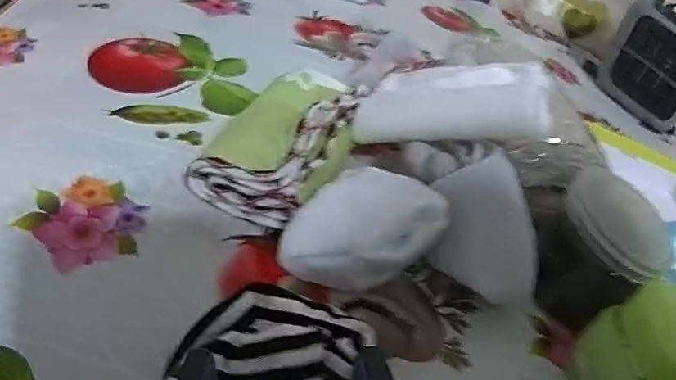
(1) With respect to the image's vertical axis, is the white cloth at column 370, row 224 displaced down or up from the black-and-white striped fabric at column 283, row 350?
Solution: Up
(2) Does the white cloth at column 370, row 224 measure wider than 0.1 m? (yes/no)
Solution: No
